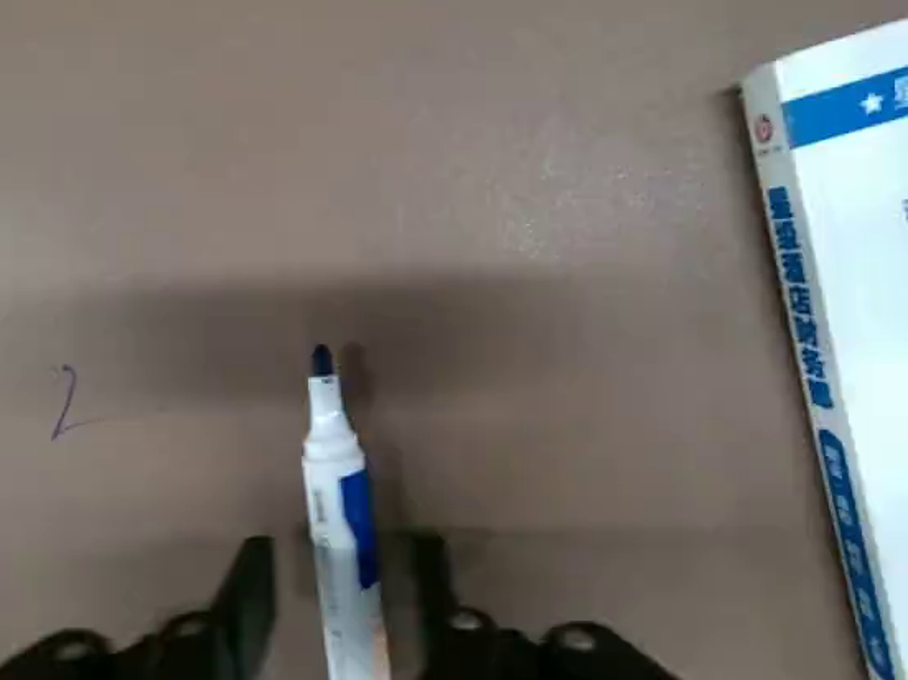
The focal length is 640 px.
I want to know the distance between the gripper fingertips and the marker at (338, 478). 0.028 m
